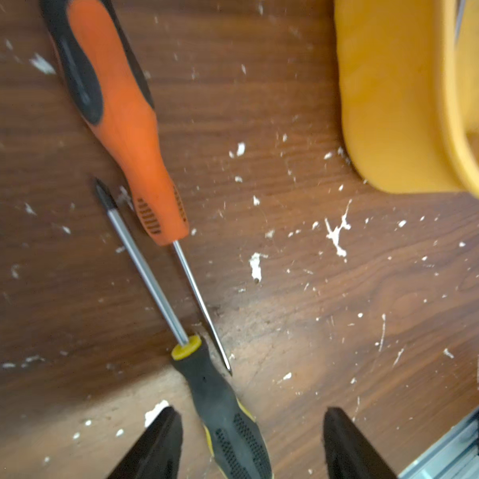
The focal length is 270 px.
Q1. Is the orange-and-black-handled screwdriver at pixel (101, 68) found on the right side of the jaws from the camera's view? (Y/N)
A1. N

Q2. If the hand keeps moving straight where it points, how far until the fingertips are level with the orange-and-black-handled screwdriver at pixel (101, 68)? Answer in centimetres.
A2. roughly 3.9 centimetres

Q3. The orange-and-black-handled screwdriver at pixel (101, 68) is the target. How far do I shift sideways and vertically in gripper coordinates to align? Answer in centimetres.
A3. left 4.7 centimetres / up 10.0 centimetres

